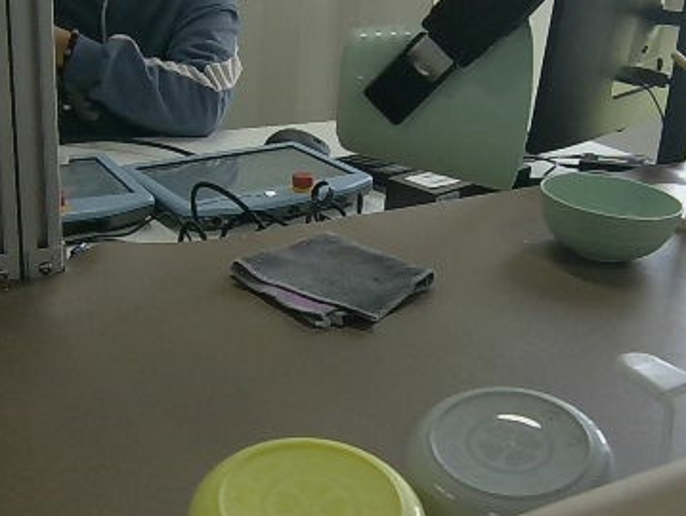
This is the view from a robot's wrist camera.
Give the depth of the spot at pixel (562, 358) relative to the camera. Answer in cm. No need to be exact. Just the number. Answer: 64
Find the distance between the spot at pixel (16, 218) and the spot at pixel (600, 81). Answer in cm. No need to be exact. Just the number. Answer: 76
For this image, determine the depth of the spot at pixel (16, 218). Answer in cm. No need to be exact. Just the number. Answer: 66
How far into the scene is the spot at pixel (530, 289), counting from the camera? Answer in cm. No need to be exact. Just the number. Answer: 75
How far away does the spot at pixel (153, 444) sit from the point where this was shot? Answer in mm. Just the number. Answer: 506
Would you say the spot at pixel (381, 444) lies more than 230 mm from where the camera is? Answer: Yes.
